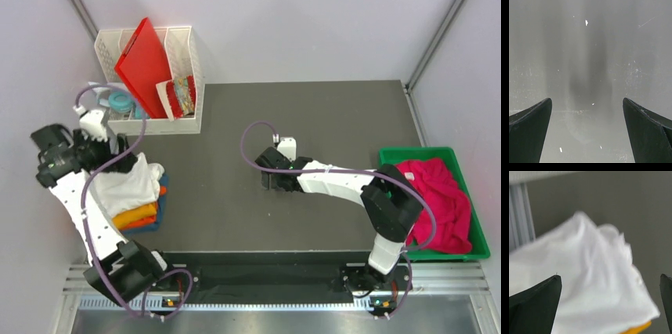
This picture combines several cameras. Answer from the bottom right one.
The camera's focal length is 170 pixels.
lateral move to align with the white t-shirt near x=584, y=296:
Left 4.1 cm
distance from camera to the white t-shirt near x=584, y=296:
28.1 cm
